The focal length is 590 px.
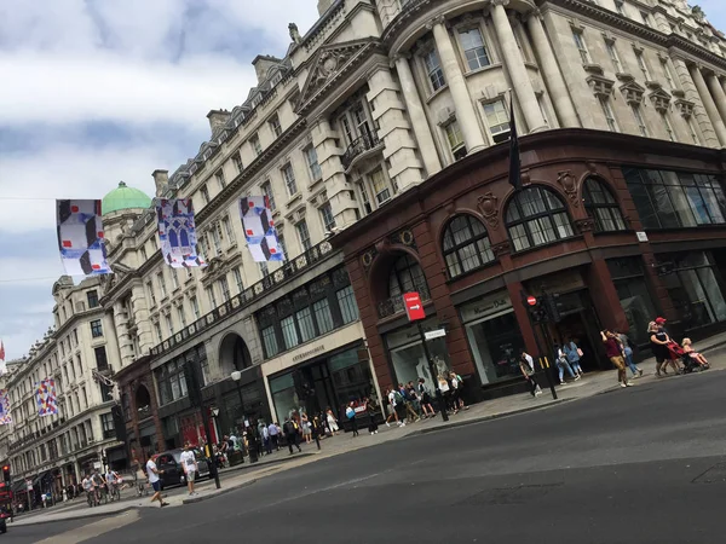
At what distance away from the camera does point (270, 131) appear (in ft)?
122

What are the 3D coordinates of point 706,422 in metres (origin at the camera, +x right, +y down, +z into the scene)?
(5.39, 2.37, 9.26)

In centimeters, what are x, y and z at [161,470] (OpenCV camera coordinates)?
(-966, 955, 2828)

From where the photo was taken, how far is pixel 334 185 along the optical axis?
103ft

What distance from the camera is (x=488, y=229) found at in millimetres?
24406

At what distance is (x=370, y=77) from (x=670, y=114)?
18.1m

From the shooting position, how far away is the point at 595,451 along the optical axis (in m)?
9.09

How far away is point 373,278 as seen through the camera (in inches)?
1169

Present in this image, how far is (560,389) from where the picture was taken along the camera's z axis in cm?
2052

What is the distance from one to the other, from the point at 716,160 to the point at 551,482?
33.5 meters

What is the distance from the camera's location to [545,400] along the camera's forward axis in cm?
1853

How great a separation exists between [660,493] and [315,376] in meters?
29.3

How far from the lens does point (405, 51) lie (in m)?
27.9

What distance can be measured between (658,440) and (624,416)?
10.0 feet

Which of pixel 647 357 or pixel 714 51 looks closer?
pixel 647 357

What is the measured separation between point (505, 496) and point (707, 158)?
3280 cm

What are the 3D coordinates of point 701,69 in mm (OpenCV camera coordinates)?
(22604, -13546, 39406)

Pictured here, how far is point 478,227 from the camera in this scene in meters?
25.3

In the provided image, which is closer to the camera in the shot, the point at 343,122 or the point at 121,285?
the point at 343,122

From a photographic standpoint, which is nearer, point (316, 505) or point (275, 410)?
point (316, 505)

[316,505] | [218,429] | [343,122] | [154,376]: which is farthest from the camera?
[154,376]

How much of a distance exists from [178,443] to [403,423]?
3054 centimetres

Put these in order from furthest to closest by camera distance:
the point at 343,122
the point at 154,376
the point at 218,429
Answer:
the point at 154,376 → the point at 218,429 → the point at 343,122
